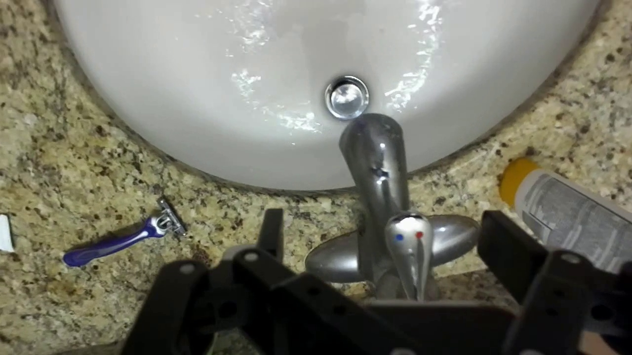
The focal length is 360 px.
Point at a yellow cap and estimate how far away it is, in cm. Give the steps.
Location: (521, 166)
Endpoints: (502, 199), (527, 159)
Apparent size = sqrt((527 - 502)**2 + (199 - 159)**2) = 47 px
Real size ~ 3.8 cm
Depth = focal length * real size / apparent size = 360 * 3.8 / 47 = 29.1 cm
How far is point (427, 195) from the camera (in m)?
0.319
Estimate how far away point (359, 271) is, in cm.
32.7
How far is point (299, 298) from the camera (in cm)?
8.9
